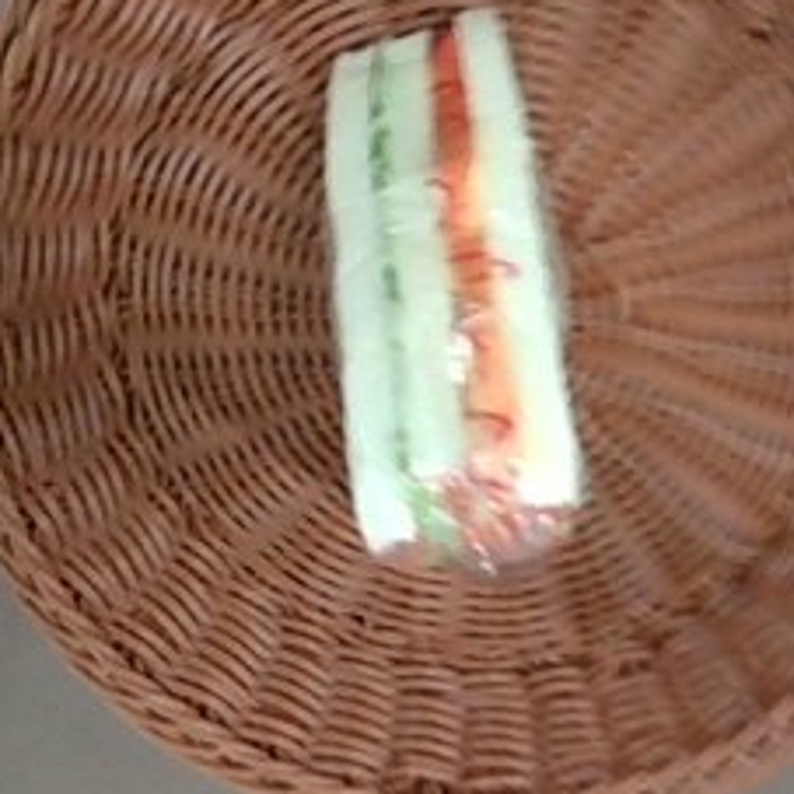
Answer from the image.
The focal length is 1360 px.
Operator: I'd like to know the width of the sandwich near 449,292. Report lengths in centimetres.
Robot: 5.2
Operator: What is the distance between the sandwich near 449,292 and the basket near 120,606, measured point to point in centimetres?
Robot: 14.8
